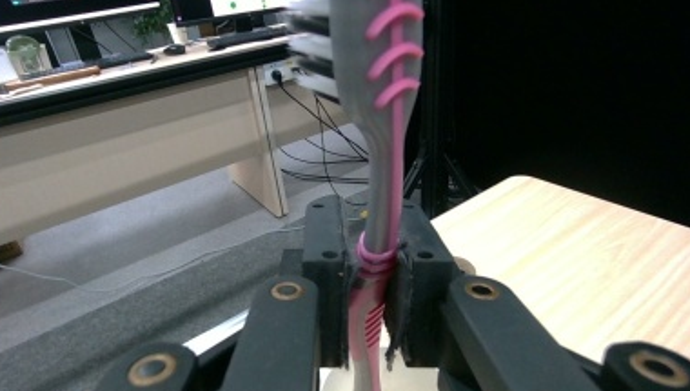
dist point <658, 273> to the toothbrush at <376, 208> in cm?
45.6
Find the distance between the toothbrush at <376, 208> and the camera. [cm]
7.9
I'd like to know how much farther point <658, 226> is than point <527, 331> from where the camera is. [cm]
41.1
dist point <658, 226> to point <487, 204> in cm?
18.9
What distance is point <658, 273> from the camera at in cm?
40.6
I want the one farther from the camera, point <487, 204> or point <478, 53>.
point <478, 53>
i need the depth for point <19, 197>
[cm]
118.2
